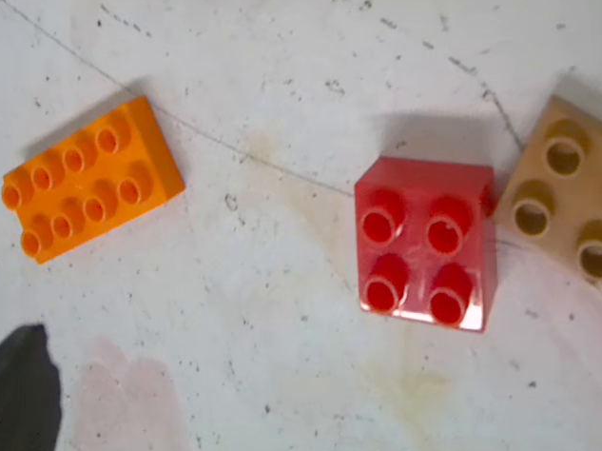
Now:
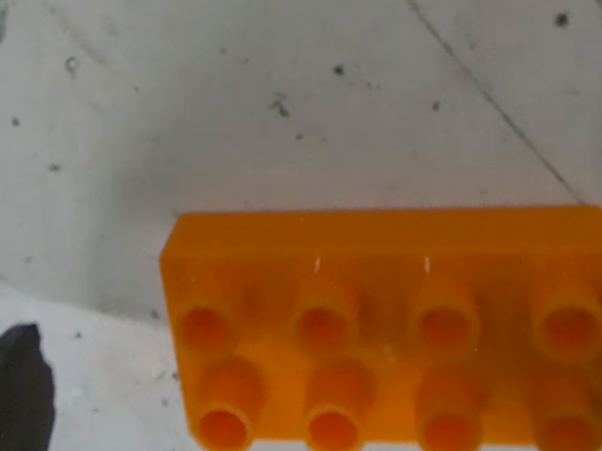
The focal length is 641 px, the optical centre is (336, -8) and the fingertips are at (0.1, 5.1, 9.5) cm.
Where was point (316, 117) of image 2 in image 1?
[48, 101]
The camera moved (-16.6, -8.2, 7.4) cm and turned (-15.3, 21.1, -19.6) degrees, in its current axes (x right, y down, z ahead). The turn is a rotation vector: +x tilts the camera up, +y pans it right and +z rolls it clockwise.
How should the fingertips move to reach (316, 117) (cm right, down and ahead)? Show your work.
In image 1: (48, 101)
Lens distortion: small
Without the rotation = (48, 101) rotated by (15.3, -21.1, 19.6) degrees = (-310, -249)
Disparity in x = -310 − 316 = -626 px
Pixels from centre = -310 − 336 = -646 px
Depth = (focal length × move right − pixels from centre × move ahead) / disparity = (641 × (-16.6) − (-646) × 7.4) / (-626) = (-10640.6 − (-4780.4)) / (-626) = -5860.2 / (-626) = 9.4 cm
Right of the camera = (x − centre x) × depth / focal length = (316 − 336) × 9.4 / 641 = -0.3 cm
Down from the camera = (y − centre y) × depth / focal length = (117 − (-8)) × 9.4 / 641 = 1.8 cm
From the fingertips = (right, down, depth) − fingertips = (-0.3, 1.8, 9.4) − (0.1, 5.1, 9.5) = (-0.4, -3.3, -0.1) cm
Between the fingers? no
